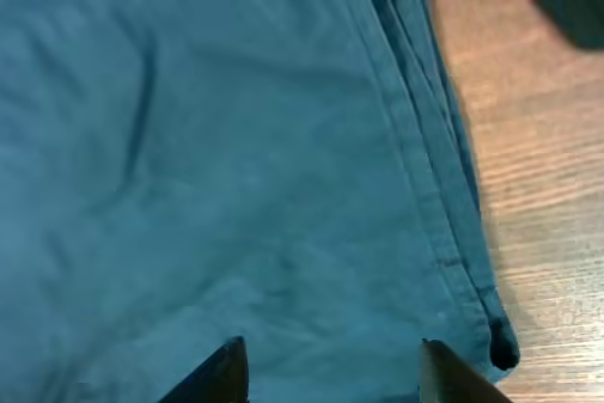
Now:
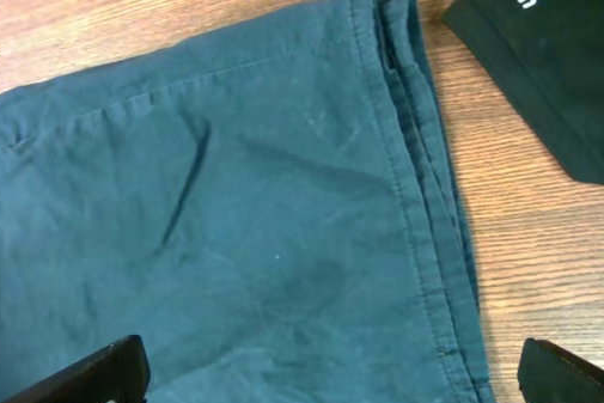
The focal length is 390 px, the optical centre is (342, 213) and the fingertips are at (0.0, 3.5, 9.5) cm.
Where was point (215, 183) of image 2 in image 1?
[172, 101]
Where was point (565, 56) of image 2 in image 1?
out of view
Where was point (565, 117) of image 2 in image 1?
out of view
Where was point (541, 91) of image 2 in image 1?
out of view
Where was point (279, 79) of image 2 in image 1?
out of view
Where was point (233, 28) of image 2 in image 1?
out of view
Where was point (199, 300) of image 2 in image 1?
[172, 236]
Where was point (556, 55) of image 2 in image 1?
out of view
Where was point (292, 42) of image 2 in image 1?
out of view
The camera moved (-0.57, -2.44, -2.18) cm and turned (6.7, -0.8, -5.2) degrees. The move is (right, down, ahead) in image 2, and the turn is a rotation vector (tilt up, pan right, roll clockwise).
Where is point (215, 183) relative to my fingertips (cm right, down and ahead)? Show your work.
Same point in image 1: (172, 101)
Lens distortion: small
With the camera's turn undone = (172, 101) rotated by (-6.7, 0.8, 5.2) degrees = (192, 135)
Parallax in y = 135 - 183 = -48 px
Pixels from centre = 135 - 213 = -78 px
Depth = (focal length × move down - pixels from centre × move ahead) / parallax = (390 × (-2.44) - (-78) × (-2.18)) / (-48) = (-951.6 - 170.04) / (-48) = -1121.64 / (-48) = 23.4 cm
Right of the camera = (x - centre x) × depth / focal length = (215 - 342) × 23.4 / 390 = -7.6 cm
Down from the camera = (y - centre y) × depth / focal length = (183 - 213) × 23.4 / 390 = -1.8 cm
Offset = (right, down, depth) - fingertips = (-7.6, -1.8, 23.4) - (0.0, 3.5, 9.5) = (-7.6, -5.3, 13.9) cm
Would the fingertips close on that exact spot? no
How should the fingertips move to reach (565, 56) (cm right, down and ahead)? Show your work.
Same point in image 1: out of view, so can't triangulate
Depth by eye ≈ 18.4 cm
Right of the camera ≈ 10.7 cm
Down from the camera ≈ -7.5 cm
Offset = (right, down, depth) - fingertips = (10.7, -7.5, 18.4) - (0.0, 3.5, 9.5) = (10.7, -11.0, 8.9) cm
Would the fingertips close on that exact spot? no
